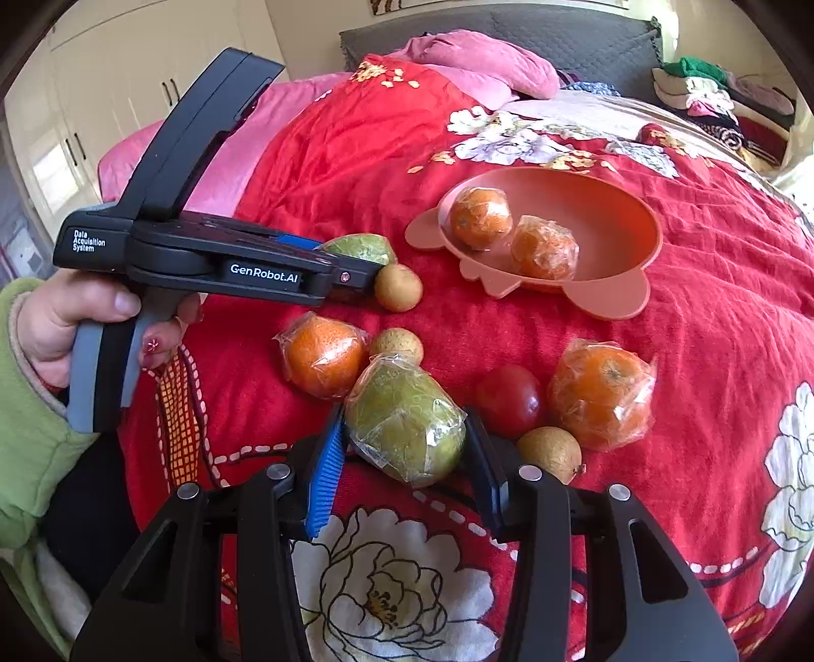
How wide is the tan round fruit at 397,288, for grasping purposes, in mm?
The real width of the tan round fruit at 397,288 is roughly 27 millimetres.
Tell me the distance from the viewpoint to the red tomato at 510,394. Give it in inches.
Along the camera's viewing axis, the red tomato at 510,394 is 4.5 inches out.
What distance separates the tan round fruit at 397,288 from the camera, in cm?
In camera coordinates, the tan round fruit at 397,288 has a depth of 16.9 centimetres.
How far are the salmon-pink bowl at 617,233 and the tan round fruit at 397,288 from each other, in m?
distance from the salmon-pink bowl at 617,233 to the tan round fruit at 397,288 is roughly 0.156 metres
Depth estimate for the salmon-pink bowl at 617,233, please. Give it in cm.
The salmon-pink bowl at 617,233 has a depth from the camera of 16.8 centimetres.
